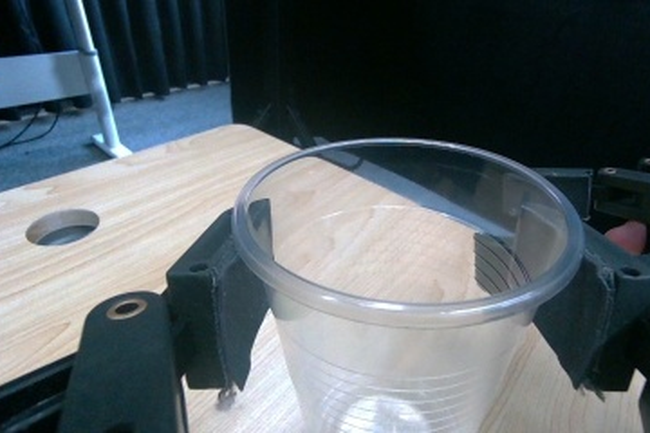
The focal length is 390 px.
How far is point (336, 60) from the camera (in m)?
1.392
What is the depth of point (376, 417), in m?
0.079
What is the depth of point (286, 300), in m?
0.072
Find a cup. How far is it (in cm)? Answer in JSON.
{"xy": [412, 248], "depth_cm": 14.3}
